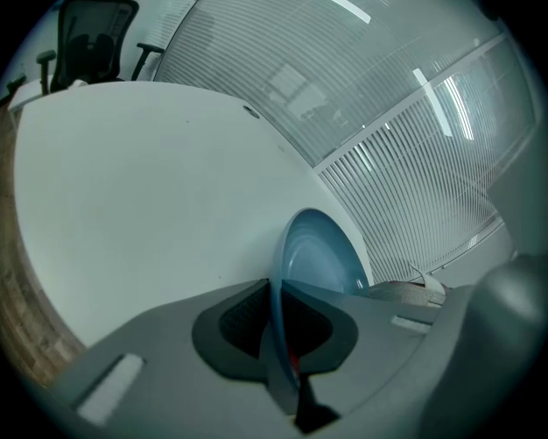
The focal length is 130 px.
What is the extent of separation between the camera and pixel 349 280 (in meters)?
0.200

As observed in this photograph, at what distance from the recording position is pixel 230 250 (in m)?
0.107

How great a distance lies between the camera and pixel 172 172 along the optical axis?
9.8cm

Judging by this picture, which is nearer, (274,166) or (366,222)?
(274,166)

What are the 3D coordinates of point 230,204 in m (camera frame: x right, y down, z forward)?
(-0.044, -0.015, 0.131)

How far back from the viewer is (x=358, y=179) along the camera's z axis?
48.2cm

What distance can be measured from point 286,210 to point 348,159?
1.422 ft

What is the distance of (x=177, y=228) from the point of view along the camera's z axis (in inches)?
3.30

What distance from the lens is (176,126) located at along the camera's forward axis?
12.1 cm

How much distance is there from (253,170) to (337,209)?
0.370 m

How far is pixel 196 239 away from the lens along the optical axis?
0.091 meters

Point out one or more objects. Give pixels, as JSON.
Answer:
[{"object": "ribbed glass wall", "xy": [411, 143]}]

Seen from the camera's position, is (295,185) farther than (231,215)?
Yes

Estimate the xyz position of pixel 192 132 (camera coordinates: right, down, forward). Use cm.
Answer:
(-10.6, -11.2, 13.6)

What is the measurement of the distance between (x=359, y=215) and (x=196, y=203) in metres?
0.658

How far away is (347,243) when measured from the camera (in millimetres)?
215

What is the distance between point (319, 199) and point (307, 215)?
0.637ft
